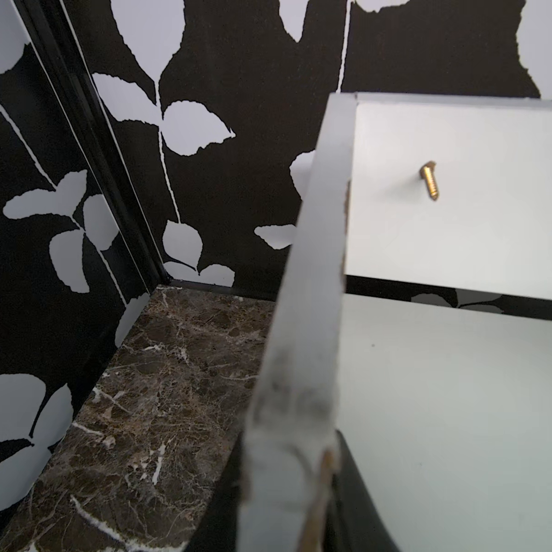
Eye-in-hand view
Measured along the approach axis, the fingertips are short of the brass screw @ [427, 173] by 0.059 meters.
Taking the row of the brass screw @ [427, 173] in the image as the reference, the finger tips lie below it.
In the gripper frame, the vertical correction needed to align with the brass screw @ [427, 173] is 0.065 meters up.
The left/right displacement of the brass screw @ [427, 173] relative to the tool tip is 0.053 meters right.
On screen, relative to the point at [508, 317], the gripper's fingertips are lower.
